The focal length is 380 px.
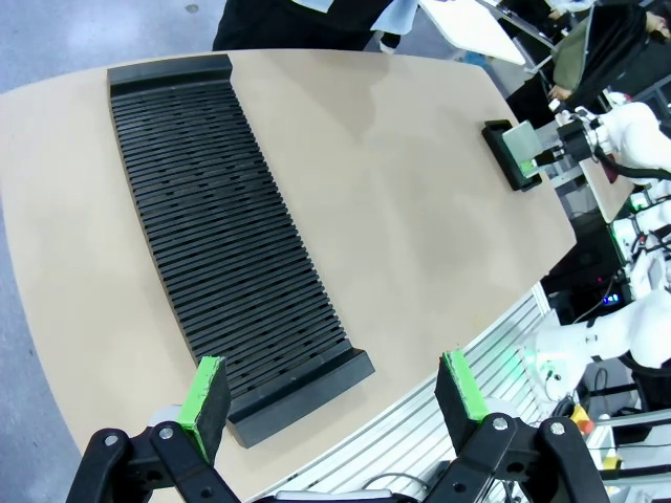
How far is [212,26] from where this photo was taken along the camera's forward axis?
63.42 inches

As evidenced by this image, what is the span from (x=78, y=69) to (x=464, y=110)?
150.9 centimetres

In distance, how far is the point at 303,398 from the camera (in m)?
0.377

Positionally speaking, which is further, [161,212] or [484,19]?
[484,19]

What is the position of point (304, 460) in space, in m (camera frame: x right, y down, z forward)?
(-0.035, 0.234, 0.394)

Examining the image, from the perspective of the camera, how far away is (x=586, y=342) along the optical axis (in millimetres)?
793

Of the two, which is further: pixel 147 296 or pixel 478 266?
pixel 478 266

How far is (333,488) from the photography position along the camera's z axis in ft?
1.799

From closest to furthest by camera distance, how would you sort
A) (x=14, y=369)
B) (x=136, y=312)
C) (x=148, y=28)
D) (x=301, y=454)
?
(x=136, y=312) → (x=301, y=454) → (x=14, y=369) → (x=148, y=28)

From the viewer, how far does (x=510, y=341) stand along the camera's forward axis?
2.864ft

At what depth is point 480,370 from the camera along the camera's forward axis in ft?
2.601

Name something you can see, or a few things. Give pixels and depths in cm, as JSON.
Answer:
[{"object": "PCB", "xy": [519, 151], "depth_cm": 83.1}, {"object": "tray", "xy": [497, 136], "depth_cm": 84.2}, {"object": "rack", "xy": [219, 240], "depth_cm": 41.2}]

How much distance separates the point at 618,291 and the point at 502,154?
2.256 metres

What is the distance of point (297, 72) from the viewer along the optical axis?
589 millimetres

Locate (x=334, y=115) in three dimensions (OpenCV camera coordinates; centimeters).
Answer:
(0.0, -23.3, 59.7)

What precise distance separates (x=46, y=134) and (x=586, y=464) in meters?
0.541

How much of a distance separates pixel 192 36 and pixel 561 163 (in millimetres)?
2128

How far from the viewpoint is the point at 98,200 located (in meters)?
0.369
